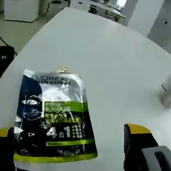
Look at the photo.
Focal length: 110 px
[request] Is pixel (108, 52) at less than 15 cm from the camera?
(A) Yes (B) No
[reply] B
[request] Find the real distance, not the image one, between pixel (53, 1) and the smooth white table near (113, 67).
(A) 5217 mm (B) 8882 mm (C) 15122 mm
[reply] A
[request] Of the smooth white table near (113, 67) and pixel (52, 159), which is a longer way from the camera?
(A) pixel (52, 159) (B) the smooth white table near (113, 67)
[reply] B
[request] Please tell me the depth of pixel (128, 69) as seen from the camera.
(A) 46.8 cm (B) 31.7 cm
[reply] B
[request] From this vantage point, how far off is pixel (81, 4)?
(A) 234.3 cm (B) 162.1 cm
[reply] B
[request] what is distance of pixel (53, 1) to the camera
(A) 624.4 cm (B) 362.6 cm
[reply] B
